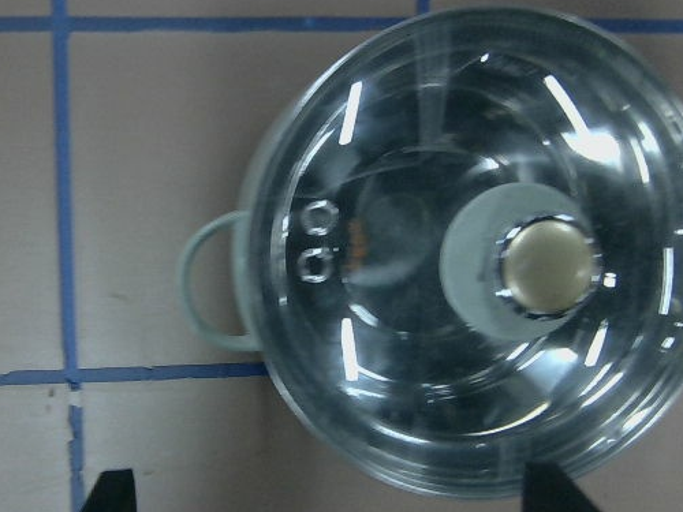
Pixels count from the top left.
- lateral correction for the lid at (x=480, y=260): right
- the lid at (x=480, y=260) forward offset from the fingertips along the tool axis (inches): 4.4
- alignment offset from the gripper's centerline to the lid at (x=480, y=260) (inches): right: 2.9, up: 1.7
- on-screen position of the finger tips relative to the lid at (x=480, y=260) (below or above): below
